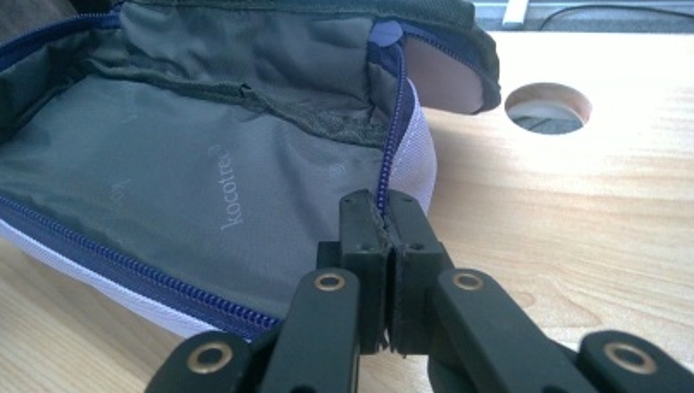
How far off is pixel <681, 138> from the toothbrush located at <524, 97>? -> This image doesn't seem to have a toothbrush in it.
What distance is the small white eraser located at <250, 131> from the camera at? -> I can't answer that: there isn't a small white eraser in the photo.
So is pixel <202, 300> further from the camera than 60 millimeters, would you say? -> yes
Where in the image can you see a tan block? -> I can't tell, because I don't see any tan block.
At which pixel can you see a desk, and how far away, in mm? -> <600, 233>, 179 millimeters
